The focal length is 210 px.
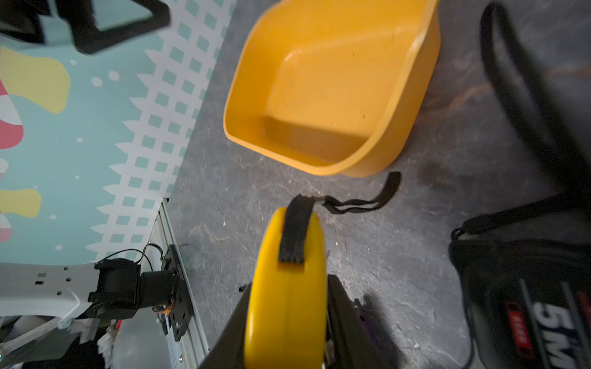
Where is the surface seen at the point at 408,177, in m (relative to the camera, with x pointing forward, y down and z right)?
(0.170, -0.001, 0.097)

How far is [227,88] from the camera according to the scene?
0.48m

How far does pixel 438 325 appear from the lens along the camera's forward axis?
0.14 meters

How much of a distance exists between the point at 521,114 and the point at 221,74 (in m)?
0.55

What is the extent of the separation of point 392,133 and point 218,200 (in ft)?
1.12

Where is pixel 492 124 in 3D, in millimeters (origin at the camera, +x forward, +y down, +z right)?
(140, -34, 137)

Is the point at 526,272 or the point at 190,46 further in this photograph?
the point at 190,46

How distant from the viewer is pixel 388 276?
0.17 metres

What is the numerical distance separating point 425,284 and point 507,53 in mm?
159

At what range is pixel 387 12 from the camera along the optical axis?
0.19m

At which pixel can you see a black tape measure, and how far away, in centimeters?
[527,303], 8.9 centimeters

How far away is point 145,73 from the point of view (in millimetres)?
537

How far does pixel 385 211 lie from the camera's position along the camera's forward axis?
7.00 inches

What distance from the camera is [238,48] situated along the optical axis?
1.574 feet

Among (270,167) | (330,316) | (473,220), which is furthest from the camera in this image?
(270,167)

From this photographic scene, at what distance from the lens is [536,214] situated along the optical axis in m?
0.12

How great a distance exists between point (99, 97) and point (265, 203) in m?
0.52
